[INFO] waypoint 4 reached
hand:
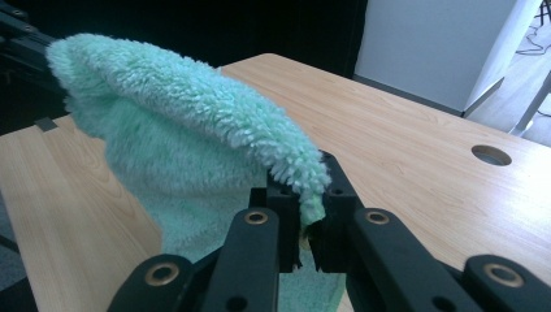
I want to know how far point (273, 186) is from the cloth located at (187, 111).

4 cm

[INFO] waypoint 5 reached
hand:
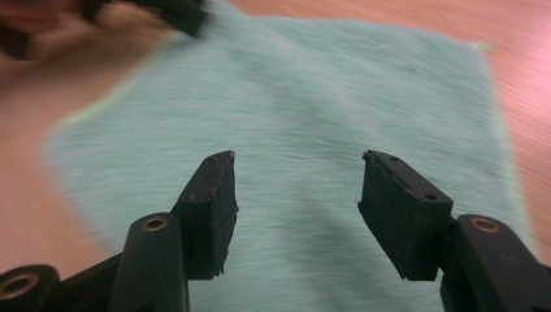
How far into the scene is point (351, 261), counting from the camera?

13 cm

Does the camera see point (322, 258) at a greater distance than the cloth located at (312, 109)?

nope

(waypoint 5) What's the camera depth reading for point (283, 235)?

14 cm

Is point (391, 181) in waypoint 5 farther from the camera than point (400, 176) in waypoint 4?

nope

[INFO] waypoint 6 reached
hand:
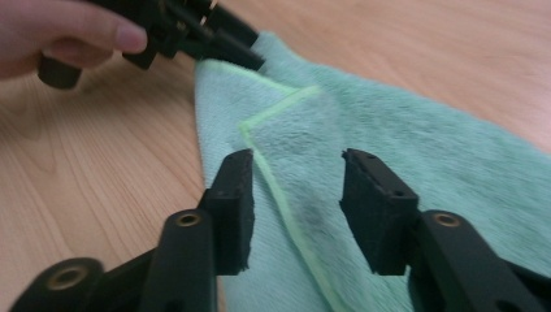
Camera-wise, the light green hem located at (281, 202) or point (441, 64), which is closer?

the light green hem located at (281, 202)

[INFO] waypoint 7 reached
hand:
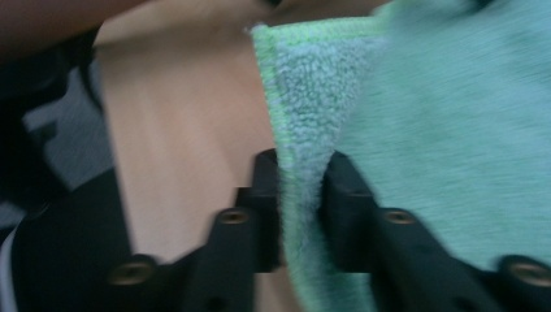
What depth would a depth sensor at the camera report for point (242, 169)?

15 cm

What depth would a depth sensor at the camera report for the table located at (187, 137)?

17 cm

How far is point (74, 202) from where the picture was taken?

28 cm

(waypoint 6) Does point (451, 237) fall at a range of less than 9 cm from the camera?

yep

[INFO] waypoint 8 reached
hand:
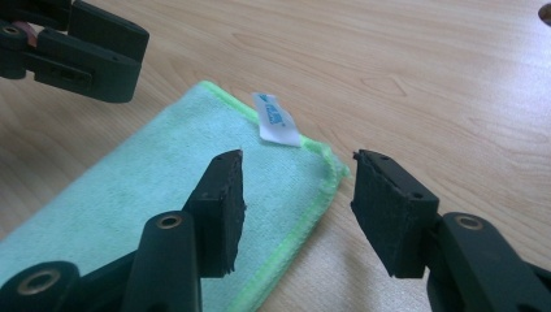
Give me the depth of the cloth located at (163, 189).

15 cm

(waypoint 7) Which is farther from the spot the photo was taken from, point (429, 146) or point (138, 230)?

point (138, 230)

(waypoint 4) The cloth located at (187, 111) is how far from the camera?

10 cm

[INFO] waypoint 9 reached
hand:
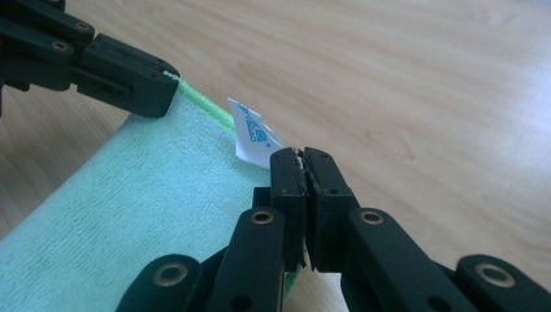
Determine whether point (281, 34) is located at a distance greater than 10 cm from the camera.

yep

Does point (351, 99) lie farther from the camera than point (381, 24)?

nope

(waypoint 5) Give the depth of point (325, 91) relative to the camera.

19 cm

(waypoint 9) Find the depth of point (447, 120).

18 cm

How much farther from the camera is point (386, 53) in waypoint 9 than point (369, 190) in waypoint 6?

14 cm

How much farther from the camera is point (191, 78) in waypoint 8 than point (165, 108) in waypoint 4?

11 cm

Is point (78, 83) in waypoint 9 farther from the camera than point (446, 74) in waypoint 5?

nope

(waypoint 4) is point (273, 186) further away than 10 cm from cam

nope

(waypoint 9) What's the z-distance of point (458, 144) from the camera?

17 cm

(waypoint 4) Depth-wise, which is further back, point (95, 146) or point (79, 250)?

point (95, 146)

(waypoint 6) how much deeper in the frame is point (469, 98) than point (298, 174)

3 cm

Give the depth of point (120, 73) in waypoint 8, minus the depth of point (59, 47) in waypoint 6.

-3 cm

